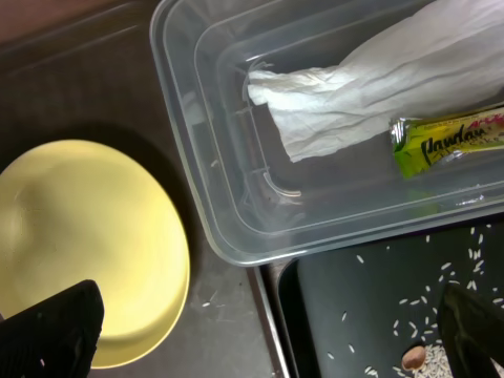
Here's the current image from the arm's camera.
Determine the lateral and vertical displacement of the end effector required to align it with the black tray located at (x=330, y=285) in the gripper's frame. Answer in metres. right 0.049; down 0.106
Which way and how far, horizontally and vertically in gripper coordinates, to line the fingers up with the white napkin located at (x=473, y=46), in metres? right 0.128; up 0.064
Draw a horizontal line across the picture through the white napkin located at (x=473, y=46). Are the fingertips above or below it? below
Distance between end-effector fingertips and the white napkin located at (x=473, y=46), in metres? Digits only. 0.213
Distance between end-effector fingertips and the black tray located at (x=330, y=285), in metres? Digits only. 0.179
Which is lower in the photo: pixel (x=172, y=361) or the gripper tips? pixel (x=172, y=361)
